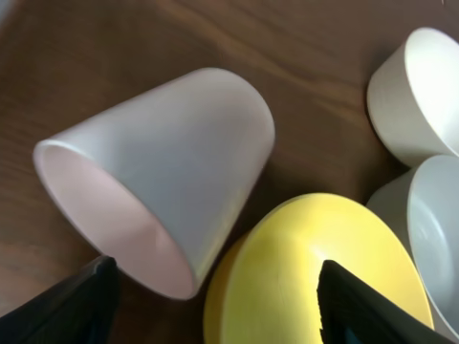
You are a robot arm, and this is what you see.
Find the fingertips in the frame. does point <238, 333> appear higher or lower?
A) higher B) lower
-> B)
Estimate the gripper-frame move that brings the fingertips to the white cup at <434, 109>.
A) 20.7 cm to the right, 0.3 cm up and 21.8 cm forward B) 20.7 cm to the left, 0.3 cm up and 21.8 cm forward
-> A)
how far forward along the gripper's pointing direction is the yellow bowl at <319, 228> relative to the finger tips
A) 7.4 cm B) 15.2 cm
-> A)
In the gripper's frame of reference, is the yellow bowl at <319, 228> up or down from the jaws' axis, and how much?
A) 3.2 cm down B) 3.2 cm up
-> A)
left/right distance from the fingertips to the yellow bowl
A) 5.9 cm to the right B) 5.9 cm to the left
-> A)
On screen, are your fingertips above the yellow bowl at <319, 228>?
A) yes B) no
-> B)
